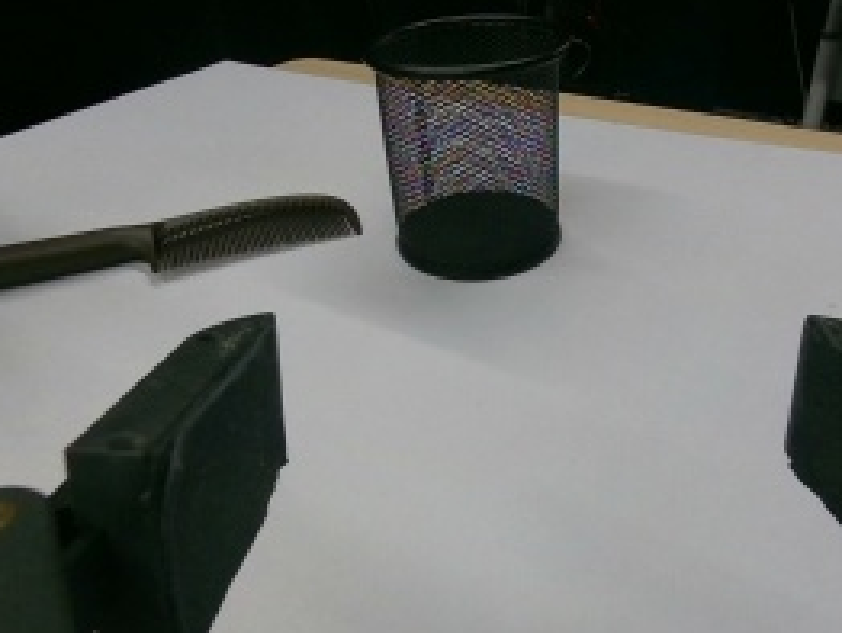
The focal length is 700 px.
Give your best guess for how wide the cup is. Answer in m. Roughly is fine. I'd say 0.08 metres.
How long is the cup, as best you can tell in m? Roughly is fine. around 0.13 metres
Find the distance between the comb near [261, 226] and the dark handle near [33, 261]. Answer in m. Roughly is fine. Estimated: 0.11 metres.
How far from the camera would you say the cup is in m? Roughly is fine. Roughly 0.27 metres.
